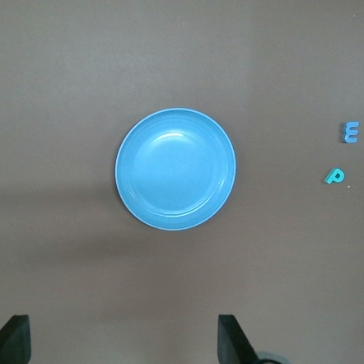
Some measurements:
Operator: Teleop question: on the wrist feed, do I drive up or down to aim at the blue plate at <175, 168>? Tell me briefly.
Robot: Direction: up.
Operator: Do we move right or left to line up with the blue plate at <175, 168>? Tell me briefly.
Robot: Right, as far as I can tell.
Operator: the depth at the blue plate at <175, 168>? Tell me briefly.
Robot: I'd say 53.1 centimetres.
